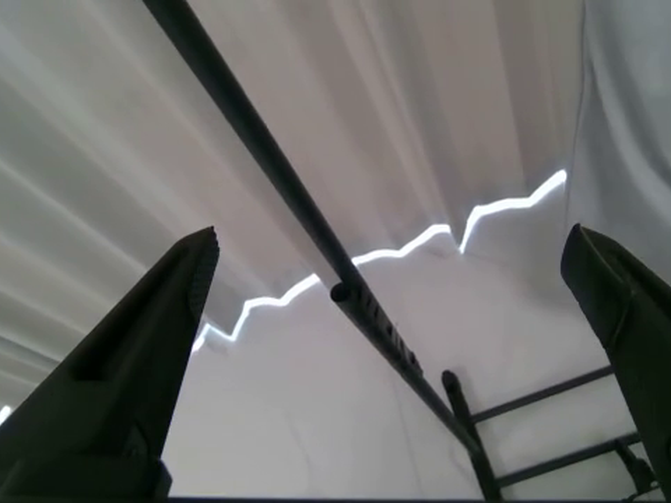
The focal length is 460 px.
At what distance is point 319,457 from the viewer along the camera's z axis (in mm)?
1149

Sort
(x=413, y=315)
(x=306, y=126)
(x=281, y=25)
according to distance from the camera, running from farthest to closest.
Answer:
(x=413, y=315), (x=306, y=126), (x=281, y=25)

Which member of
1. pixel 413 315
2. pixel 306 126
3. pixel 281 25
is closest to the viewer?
pixel 281 25

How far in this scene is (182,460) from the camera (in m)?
1.308

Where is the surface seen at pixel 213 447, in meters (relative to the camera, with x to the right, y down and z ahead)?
(-0.343, 0.553, 1.289)

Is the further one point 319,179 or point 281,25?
point 319,179

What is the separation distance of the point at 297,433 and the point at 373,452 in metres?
0.223

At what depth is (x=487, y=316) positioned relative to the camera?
118.2 cm

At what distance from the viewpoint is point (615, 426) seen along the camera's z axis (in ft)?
3.043

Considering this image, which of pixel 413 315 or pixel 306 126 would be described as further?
pixel 413 315

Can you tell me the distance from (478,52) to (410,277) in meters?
0.631

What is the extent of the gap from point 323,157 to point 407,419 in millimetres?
683

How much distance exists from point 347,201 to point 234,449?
0.752 metres

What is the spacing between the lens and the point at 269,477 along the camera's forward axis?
3.844 feet

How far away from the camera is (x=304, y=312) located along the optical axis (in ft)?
4.705

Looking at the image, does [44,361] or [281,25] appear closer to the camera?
[281,25]

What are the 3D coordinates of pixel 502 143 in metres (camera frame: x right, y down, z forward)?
(0.442, -0.286, 1.188)

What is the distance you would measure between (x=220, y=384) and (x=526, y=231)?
1.017 meters

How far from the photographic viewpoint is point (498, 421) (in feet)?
3.381

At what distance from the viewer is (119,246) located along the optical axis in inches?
47.10

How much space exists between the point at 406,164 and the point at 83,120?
0.746m

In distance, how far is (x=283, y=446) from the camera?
1205mm

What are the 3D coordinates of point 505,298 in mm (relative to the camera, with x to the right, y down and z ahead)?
(450, 124, 1190)
